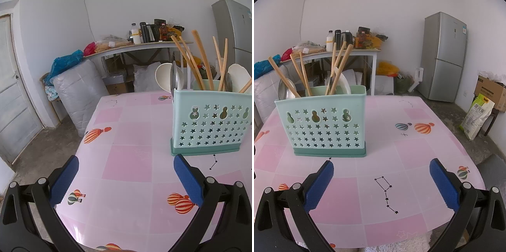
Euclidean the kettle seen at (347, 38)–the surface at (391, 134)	112.1 cm
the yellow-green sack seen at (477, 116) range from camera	100.4 cm
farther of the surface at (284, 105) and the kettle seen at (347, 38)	The kettle seen at (347, 38)
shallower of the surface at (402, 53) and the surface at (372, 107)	The surface at (372, 107)
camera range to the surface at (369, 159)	25.9 cm
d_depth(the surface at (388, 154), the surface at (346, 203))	10.7 cm
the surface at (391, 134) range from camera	34.1 cm
